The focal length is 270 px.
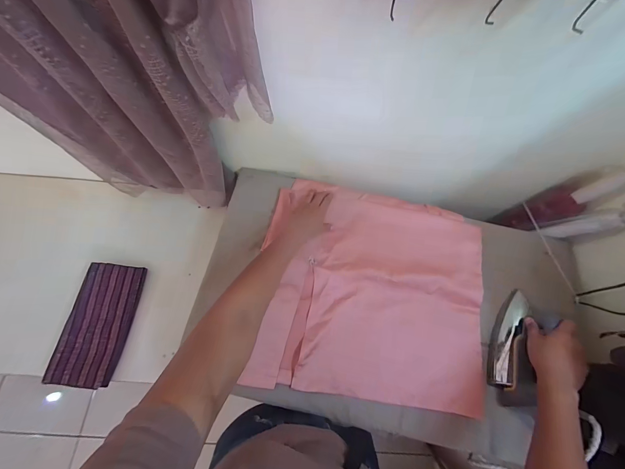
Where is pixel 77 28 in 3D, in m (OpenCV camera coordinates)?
(-0.283, -0.247, 0.323)

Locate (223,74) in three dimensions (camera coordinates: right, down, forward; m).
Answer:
(-0.134, -0.242, 0.404)

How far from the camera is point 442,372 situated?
0.499m

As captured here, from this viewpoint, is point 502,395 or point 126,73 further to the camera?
point 502,395

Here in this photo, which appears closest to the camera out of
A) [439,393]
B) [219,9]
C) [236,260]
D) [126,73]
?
[219,9]

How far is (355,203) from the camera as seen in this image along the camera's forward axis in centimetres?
64.6

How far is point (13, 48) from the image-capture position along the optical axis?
0.378 meters

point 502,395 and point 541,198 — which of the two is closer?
point 502,395

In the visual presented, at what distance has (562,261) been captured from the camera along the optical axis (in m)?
0.637

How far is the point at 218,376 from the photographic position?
270mm

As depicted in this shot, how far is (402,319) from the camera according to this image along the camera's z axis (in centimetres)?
53.3

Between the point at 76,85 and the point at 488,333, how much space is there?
868mm

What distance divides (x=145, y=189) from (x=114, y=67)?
420mm

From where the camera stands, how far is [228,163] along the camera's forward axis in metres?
0.679

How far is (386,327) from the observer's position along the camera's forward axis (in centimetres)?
53.0

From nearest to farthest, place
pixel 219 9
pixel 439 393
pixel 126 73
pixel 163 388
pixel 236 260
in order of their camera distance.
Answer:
pixel 163 388, pixel 219 9, pixel 126 73, pixel 439 393, pixel 236 260

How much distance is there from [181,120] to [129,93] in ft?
0.245

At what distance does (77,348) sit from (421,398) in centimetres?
73.7

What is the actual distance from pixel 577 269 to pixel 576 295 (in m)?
0.074

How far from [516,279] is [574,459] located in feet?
1.118

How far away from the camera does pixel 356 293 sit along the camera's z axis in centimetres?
56.4

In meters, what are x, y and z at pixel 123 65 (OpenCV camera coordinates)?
(-0.266, -0.237, 0.377)

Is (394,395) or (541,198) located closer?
(394,395)
